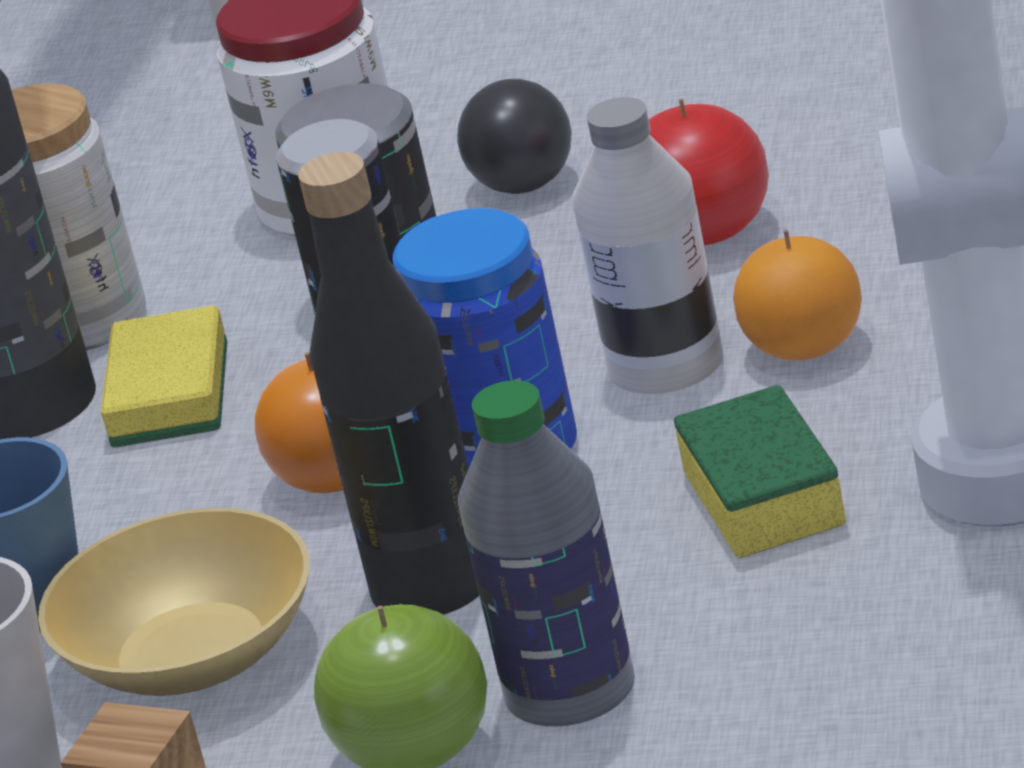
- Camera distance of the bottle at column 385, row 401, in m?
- Roughly 1.8m.
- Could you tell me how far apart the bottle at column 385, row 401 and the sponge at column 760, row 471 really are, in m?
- Roughly 0.2m.
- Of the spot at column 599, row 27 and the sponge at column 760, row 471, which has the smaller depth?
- The sponge at column 760, row 471.
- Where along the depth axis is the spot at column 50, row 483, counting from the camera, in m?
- Roughly 1.9m.
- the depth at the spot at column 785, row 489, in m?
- Roughly 1.8m.
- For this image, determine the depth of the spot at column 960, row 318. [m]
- Roughly 1.8m.
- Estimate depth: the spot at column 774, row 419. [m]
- Roughly 1.9m.
